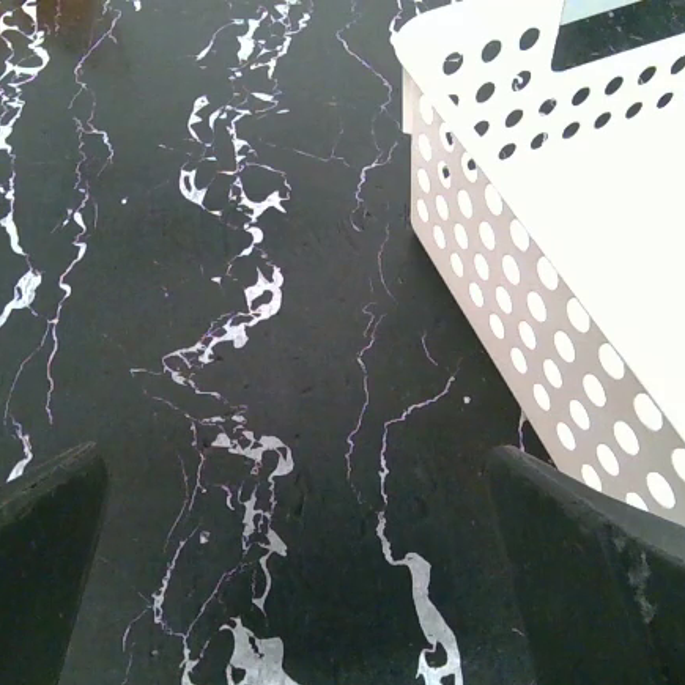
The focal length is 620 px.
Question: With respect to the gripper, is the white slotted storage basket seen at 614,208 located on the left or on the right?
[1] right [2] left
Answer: 1

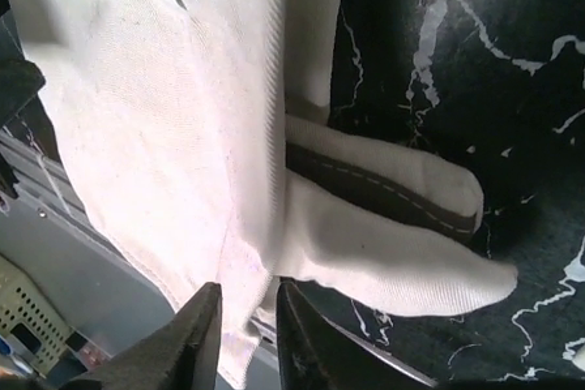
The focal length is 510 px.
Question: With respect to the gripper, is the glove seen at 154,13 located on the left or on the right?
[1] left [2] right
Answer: 1

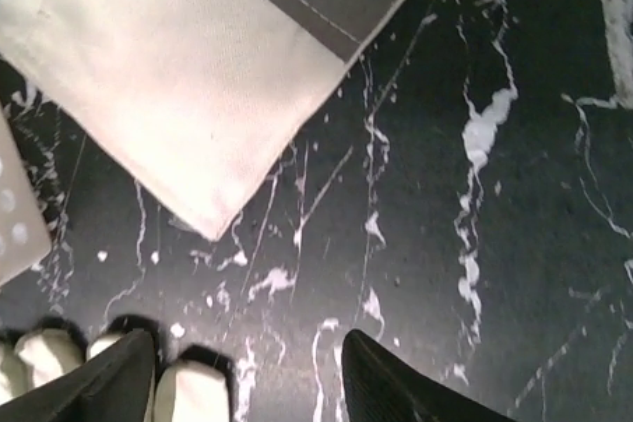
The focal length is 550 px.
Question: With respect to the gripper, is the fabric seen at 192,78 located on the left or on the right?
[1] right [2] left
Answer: 2

